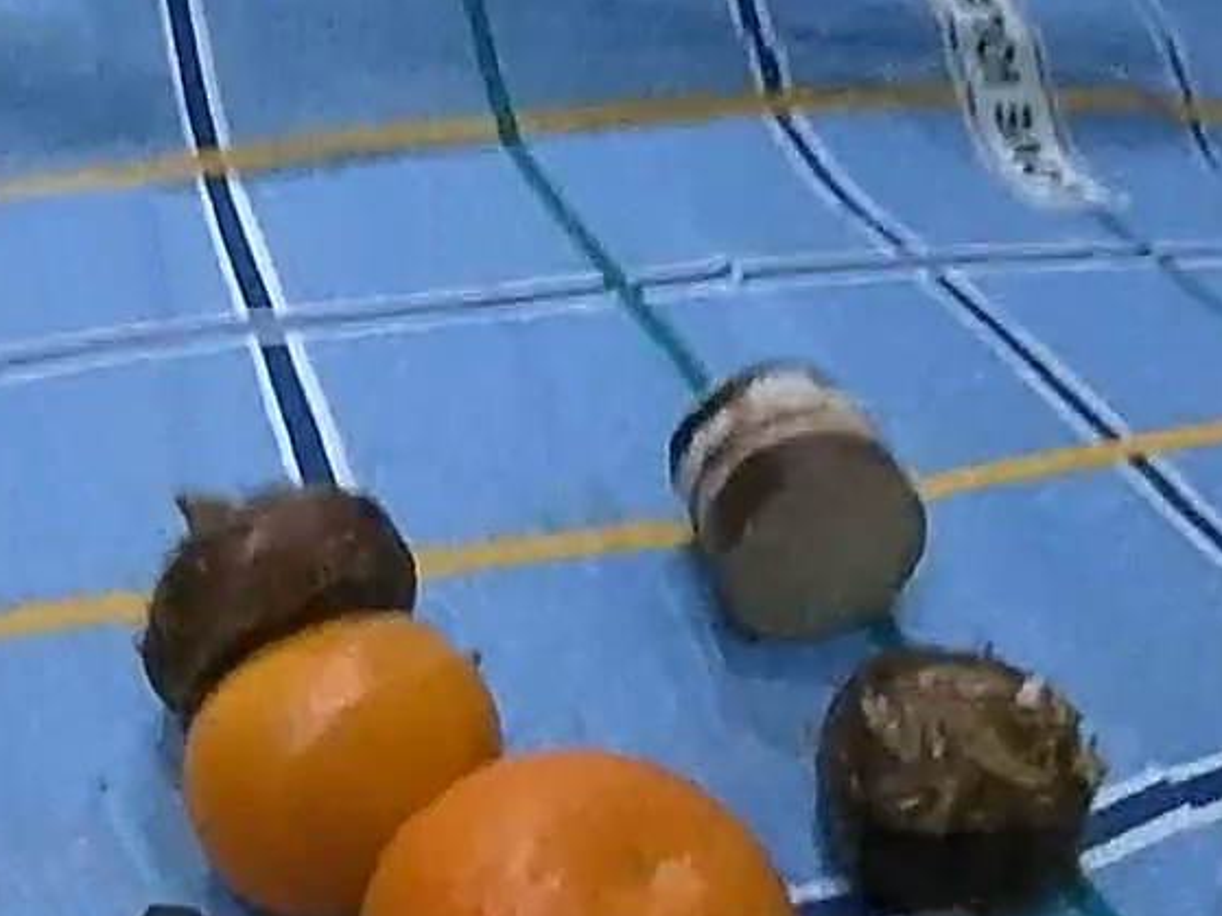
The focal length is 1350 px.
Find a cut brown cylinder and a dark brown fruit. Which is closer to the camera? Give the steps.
Cut brown cylinder: at (799, 534), depth ≈ 19.8 cm
Dark brown fruit: at (274, 573), depth ≈ 17.0 cm
Comparison: 17.0 < 19.8
Closer to the camera: dark brown fruit
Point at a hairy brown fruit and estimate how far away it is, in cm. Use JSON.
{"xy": [952, 774], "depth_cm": 16.6}
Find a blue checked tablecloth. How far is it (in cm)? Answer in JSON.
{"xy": [143, 311], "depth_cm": 27.4}
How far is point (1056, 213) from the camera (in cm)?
34.5
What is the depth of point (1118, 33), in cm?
38.7
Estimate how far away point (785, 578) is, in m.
0.203
